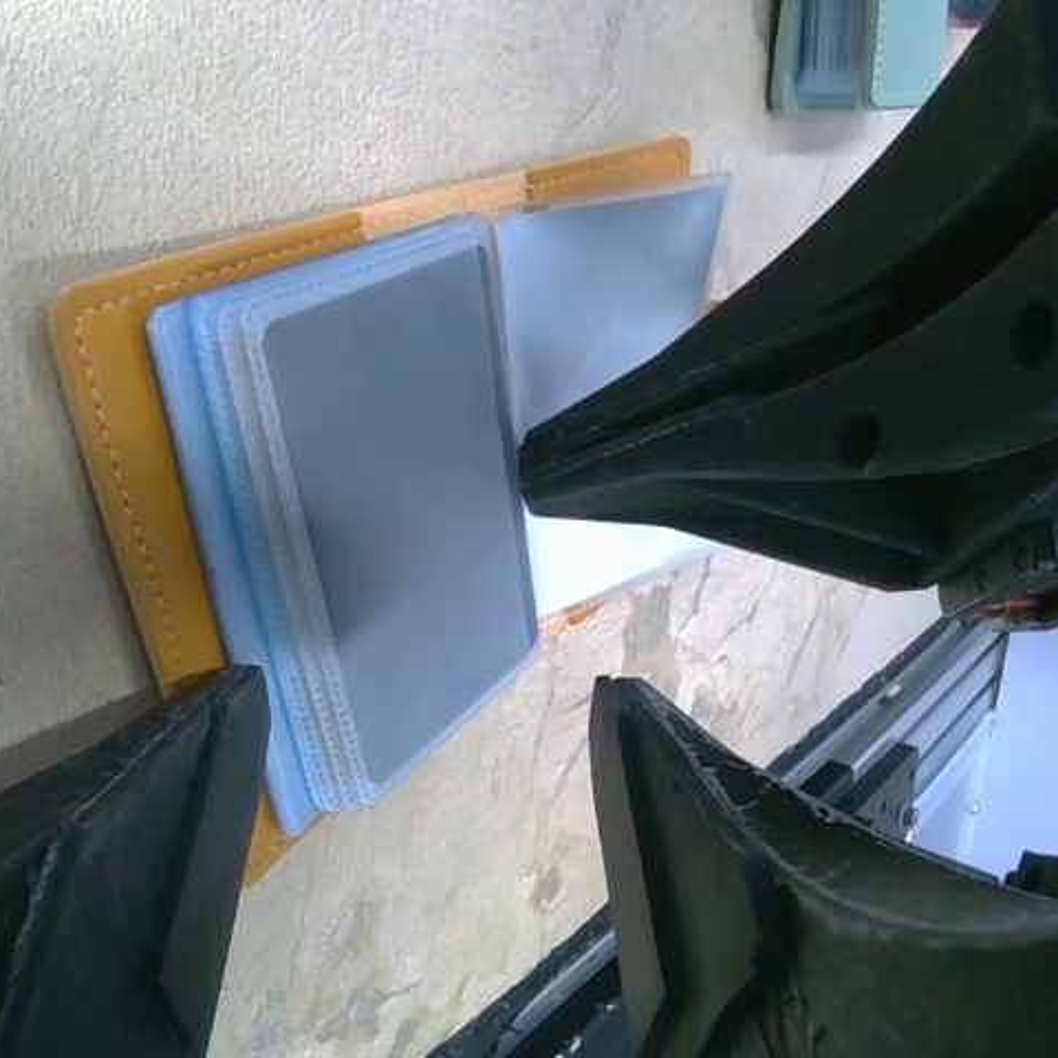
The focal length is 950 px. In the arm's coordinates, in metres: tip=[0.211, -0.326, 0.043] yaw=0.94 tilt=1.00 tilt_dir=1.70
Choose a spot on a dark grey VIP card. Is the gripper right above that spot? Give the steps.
Dark grey VIP card: pixel (382, 358)
Spot straight below the gripper: (340, 659)
Error right in the picture ≈ 0.010 m
Error up in the picture ≈ 0.051 m
Picture right, in the arm's axes = (cos(yaw), sin(yaw)) = (cos(0.94), sin(0.94)) = (0.590, 0.808)
Picture up, in the arm's axes = (-sin(yaw), cos(yaw)) = (-0.808, 0.590)
Move = error right × picture right + error up × picture up = 0.010 × (0.590, 0.808) + 0.051 × (-0.808, 0.590) = (-0.035, 0.038) m
Goal = tip + move = (0.211, -0.326) + (-0.035, 0.038) = (0.176, -0.288) m
Length of the move = √((-0.035)² + 0.038²) = 0.052 m
Lined up (within 0.02 m)? 0.052 ≥ 0.02, so no
